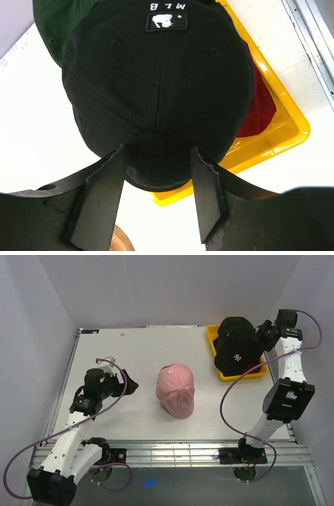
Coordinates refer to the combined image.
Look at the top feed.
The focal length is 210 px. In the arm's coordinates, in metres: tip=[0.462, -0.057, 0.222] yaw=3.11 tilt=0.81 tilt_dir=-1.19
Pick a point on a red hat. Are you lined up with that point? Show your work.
Red hat: at (258, 112)
Going straight down, the gripper lands at: (160, 150)
Gap right in the picture ≈ 0.067 m
Gap up in the picture ≈ 0.019 m
Picture right, in the arm's axes = (cos(yaw), sin(yaw)) = (cos(3.11), sin(3.11)) = (-1.000, 0.032)
Picture up, in the arm's axes = (-sin(yaw), cos(yaw)) = (-0.032, -1.000)
Move = gap right × picture right + gap up × picture up = 0.067 × (-1.000, 0.032) + 0.019 × (-0.032, -1.000) = (-0.068, -0.017) m
New position = tip + move = (0.462, -0.057) + (-0.068, -0.017) = (0.394, -0.074) m
Length of the move = √((-0.068)² + (-0.017)²) = 0.070 m
Lined up (within 0.02 m)? 0.070 ≥ 0.02, so no
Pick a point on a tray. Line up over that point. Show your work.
Tray: at (272, 141)
Going straight down, the gripper lands at: (160, 150)
Gap right in the picture ≈ 0.088 m
Gap up in the picture ≈ -0.018 m (measured in the arm's xy plane; from this camera angle, the point appears above the landing spot)
Picture right, in the arm's axes = (cos(yaw), sin(yaw)) = (cos(3.11), sin(3.11)) = (-1.000, 0.032)
Picture up, in the arm's axes = (-sin(yaw), cos(yaw)) = (-0.032, -1.000)
Move = gap right × picture right + gap up × picture up = 0.088 × (-1.000, 0.032) + (-0.018) × (-0.032, -1.000) = (-0.087, 0.021) m
New position = tip + move = (0.462, -0.057) + (-0.087, 0.021) = (0.375, -0.036) m
Length of the move = √((-0.087)² + 0.021²) = 0.089 m
Already lined up (within 0.02 m)? 0.089 ≥ 0.02, so no
